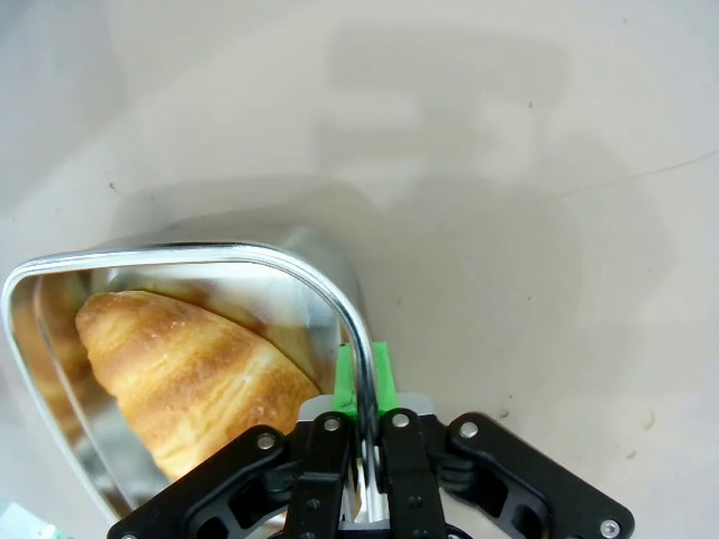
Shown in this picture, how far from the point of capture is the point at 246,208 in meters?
0.14

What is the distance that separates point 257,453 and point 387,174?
0.307 feet

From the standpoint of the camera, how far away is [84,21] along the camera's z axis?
0.12m

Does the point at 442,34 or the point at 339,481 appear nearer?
the point at 339,481

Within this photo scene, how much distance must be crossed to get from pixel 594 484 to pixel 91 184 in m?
0.28

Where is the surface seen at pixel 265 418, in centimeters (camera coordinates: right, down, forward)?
(-3.3, 4.9, 13.5)

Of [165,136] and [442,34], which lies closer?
[442,34]

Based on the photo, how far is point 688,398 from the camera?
5.71 inches

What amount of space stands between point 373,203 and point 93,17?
14.6 centimetres

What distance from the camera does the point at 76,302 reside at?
0.16 meters

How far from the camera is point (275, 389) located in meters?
0.14

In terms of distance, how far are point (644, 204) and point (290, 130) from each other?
128 mm

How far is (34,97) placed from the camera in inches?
5.38

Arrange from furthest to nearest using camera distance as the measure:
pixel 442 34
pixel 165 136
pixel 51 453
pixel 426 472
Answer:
1. pixel 51 453
2. pixel 165 136
3. pixel 442 34
4. pixel 426 472

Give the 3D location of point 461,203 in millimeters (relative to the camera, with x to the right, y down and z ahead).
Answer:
(34, -25, 132)

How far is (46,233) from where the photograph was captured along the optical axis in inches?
6.40

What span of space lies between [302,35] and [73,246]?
0.14 metres

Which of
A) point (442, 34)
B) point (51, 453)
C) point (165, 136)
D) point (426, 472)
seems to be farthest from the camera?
point (51, 453)

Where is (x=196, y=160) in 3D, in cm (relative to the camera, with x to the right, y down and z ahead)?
(-6.1, -4.4, 13.9)

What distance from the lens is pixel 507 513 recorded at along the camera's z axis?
8.3 centimetres

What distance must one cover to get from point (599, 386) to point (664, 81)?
0.12 m

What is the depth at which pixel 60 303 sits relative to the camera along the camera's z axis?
0.15 metres

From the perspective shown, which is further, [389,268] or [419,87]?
[389,268]
